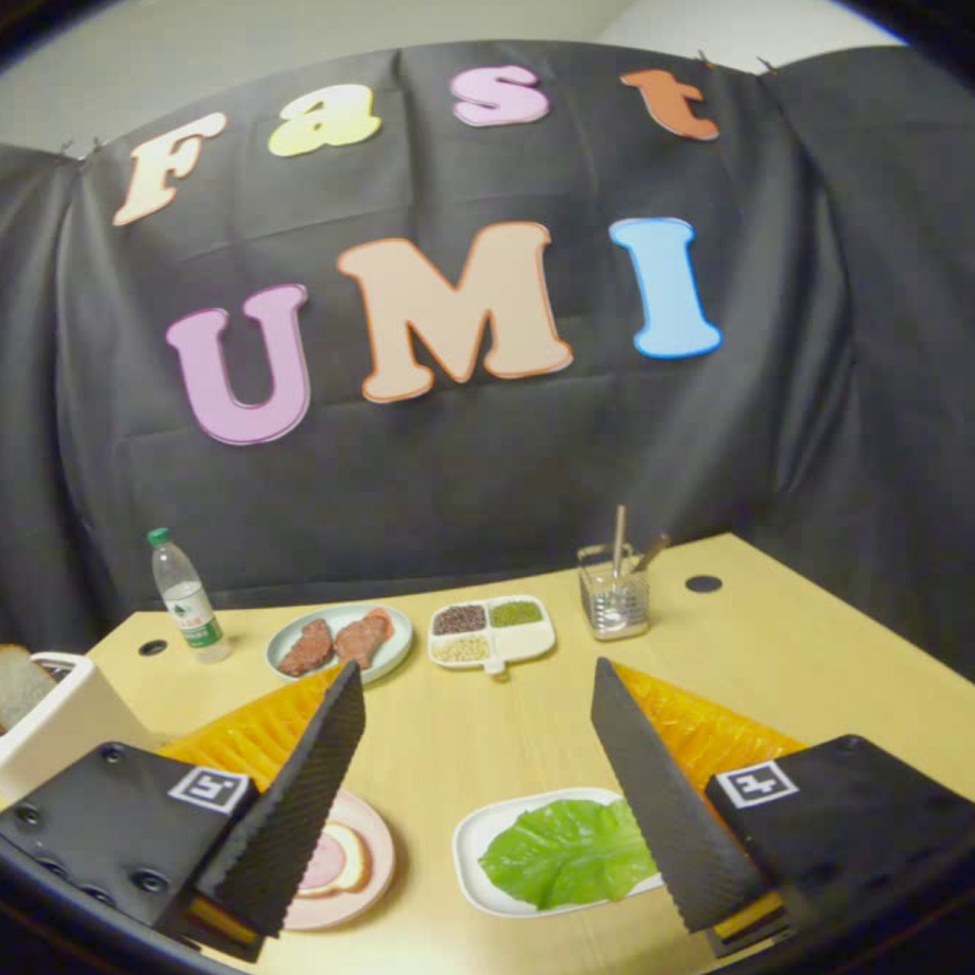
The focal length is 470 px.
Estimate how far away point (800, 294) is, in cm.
71.7
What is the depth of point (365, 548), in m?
0.862
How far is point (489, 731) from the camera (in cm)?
40.4
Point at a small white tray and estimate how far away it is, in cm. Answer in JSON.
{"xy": [525, 640], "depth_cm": 55.0}
